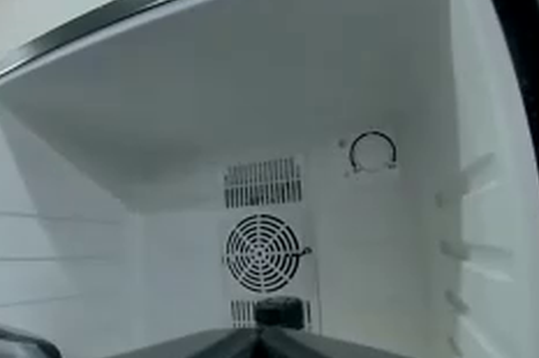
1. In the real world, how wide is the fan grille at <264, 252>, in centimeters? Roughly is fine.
8 cm
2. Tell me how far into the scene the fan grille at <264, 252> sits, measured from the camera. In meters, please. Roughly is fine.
0.36 m
